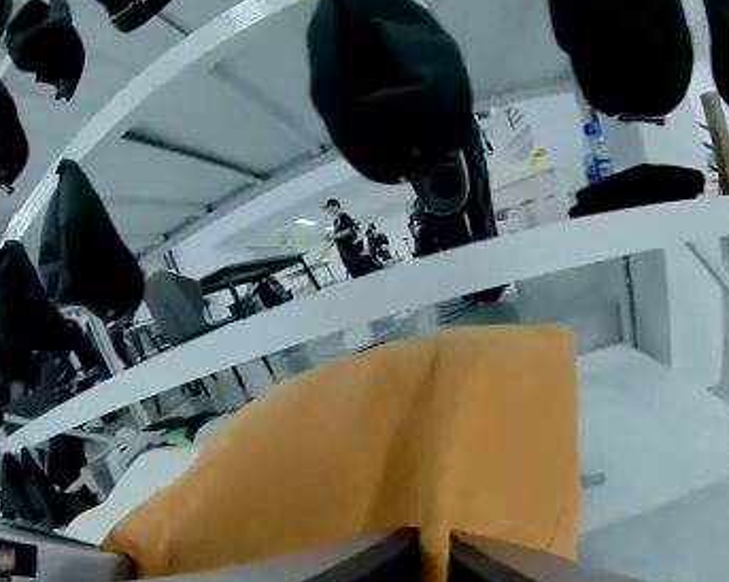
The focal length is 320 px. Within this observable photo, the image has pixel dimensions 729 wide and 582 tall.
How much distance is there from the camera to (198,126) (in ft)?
2.00

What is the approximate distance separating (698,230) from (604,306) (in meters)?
0.69

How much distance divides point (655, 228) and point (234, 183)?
3.289 feet

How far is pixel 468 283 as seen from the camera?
0.34 meters

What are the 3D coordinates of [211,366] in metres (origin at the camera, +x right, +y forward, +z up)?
(-0.209, 0.418, -0.093)

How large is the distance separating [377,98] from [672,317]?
92.4cm

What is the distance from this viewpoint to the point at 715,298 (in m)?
0.60

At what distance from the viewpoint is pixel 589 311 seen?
2.854 ft

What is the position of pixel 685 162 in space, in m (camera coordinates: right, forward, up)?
(0.808, 0.606, 0.405)

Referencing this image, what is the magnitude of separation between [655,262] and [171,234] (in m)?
1.50

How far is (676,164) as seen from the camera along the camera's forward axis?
0.61 metres

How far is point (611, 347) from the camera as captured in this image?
81.7 centimetres

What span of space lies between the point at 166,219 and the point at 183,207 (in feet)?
0.28

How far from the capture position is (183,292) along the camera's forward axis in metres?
1.79

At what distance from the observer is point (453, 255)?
0.34 metres

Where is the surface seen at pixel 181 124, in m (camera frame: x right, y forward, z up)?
(-0.342, 0.574, 0.321)

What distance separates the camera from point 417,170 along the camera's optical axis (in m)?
0.35

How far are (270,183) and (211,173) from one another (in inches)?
8.24
